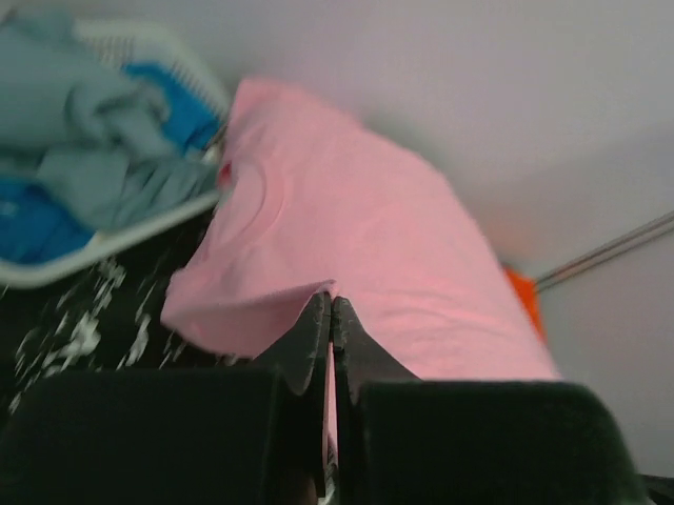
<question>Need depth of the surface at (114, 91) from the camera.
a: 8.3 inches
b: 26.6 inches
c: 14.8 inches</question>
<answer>c</answer>
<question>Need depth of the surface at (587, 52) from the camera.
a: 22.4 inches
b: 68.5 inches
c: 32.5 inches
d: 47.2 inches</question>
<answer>a</answer>
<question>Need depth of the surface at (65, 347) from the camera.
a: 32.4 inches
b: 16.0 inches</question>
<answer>b</answer>
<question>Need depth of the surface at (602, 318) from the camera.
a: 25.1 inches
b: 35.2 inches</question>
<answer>b</answer>
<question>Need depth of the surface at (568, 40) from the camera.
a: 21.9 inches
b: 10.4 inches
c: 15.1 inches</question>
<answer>a</answer>
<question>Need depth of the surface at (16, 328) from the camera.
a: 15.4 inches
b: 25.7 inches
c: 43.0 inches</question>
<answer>a</answer>
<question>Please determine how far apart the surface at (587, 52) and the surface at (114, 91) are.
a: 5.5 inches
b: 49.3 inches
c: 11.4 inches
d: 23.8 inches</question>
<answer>d</answer>
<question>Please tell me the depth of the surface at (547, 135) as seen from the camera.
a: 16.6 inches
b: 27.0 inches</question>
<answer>b</answer>
